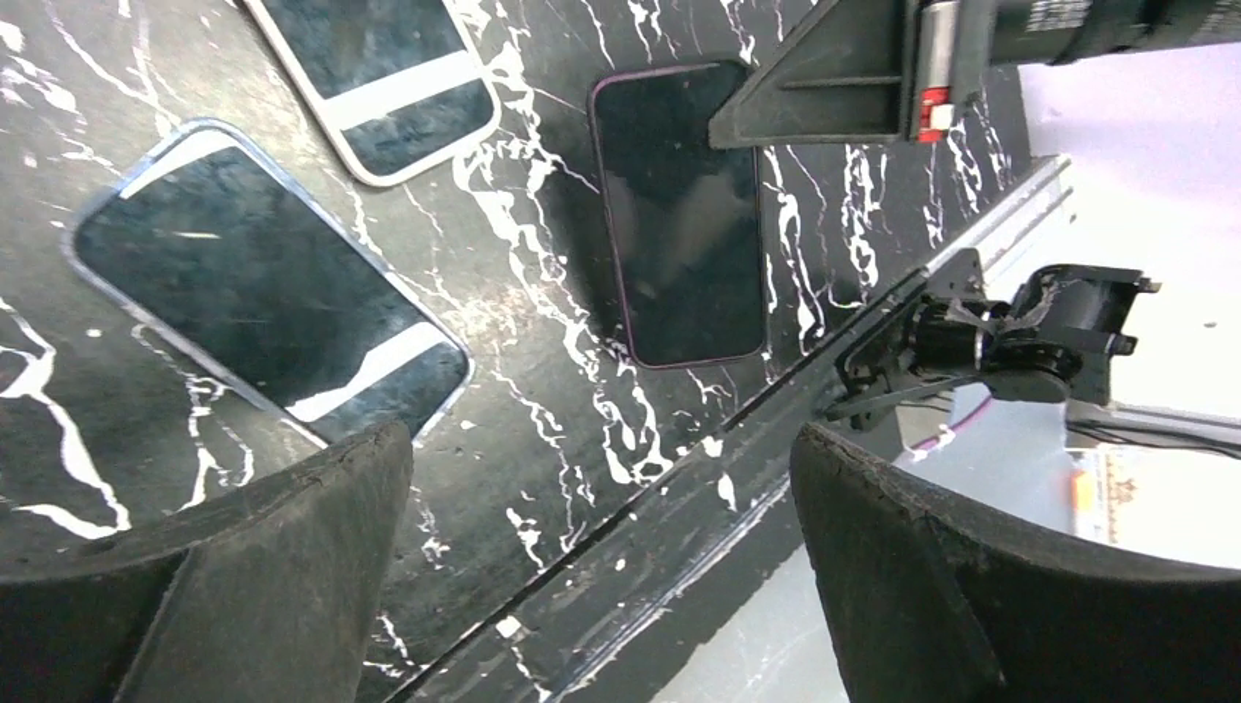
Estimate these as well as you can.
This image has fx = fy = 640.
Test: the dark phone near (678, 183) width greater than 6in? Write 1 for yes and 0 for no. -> 0
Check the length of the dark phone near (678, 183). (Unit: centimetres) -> 14.8cm
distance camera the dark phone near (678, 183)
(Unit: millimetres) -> 296mm
